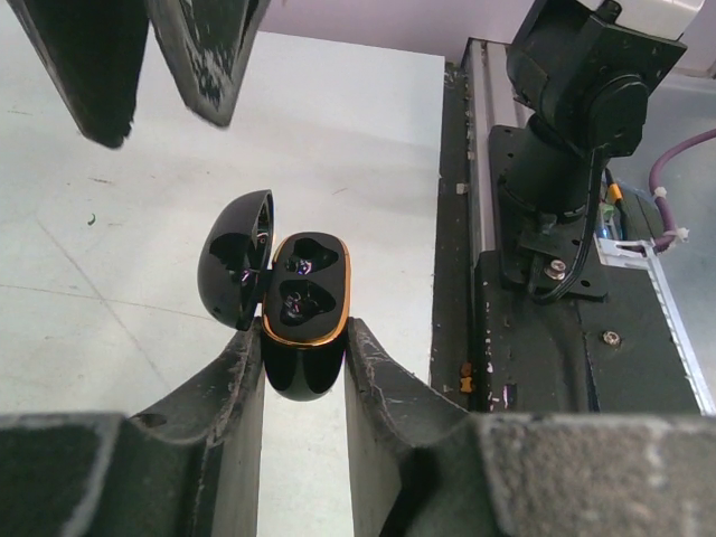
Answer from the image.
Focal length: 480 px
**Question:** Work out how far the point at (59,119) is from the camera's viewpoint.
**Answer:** 42.0 cm

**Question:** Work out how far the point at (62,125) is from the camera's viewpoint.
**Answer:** 41.3 cm

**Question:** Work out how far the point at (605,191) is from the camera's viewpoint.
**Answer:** 42.2 cm

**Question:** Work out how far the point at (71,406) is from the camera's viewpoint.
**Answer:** 24.4 cm

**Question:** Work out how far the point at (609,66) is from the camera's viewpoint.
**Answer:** 27.6 cm

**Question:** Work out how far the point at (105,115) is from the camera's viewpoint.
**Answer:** 13.8 cm

